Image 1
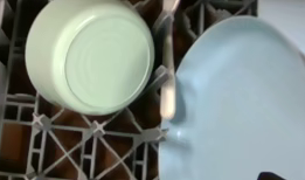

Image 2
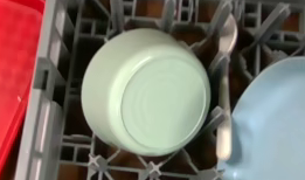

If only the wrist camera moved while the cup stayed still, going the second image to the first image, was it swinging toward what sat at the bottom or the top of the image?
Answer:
The bottom
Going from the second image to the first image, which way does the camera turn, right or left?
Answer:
Right
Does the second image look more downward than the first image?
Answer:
No
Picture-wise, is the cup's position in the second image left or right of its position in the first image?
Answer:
Right
